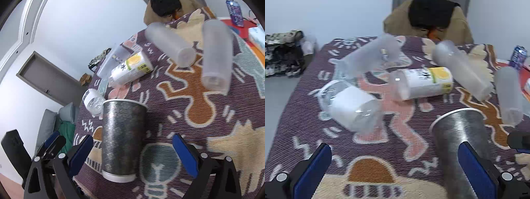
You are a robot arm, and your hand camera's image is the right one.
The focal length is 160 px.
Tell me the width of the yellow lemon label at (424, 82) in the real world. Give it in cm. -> 6.0 centimeters
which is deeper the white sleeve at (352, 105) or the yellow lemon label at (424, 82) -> the yellow lemon label
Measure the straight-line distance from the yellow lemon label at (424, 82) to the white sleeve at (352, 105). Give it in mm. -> 147 millimeters
